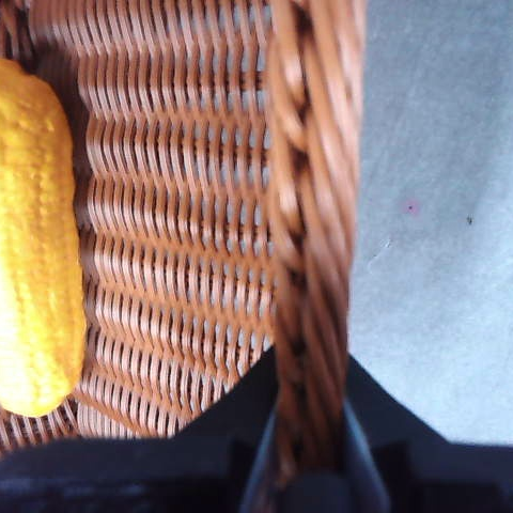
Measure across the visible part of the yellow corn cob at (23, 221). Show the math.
Physical size ≈ 13.6 cm
Edges: (23, 73), (23, 414)
Apparent size = 414 - 73 = 341 px
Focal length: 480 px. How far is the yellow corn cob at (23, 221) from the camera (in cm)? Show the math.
Distance from the camera = focal length · physical size / apparent size = 480 · 13.6 / 341 = 19.1 cm
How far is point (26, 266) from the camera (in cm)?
18.7
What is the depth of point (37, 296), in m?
0.191
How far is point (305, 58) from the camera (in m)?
0.084
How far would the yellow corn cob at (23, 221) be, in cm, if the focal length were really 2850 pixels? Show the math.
Distance from the camera = focal length · physical size / apparent size = 2850 · 13.6 / 341 = 113.7 cm
